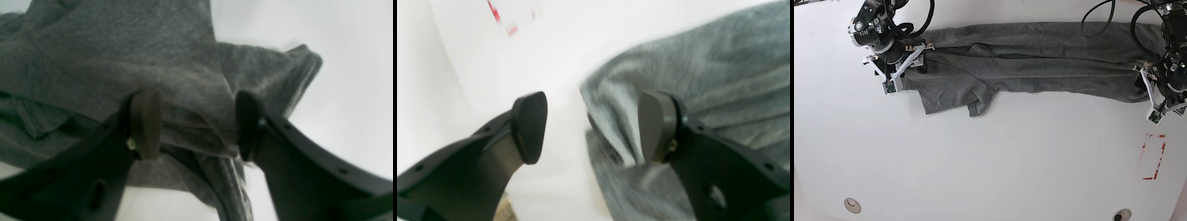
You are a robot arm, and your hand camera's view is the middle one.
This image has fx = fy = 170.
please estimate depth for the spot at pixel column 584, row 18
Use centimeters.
21.0 centimeters or so.
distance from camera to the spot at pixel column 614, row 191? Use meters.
That's 0.239 meters.
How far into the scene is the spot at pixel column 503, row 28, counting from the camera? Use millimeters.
The depth is 268 millimeters.
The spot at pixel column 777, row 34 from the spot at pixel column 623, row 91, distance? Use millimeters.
It's about 144 millimeters.
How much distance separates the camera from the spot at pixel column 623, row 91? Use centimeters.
It's 20.7 centimeters away.
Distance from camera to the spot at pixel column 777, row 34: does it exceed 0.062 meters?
yes
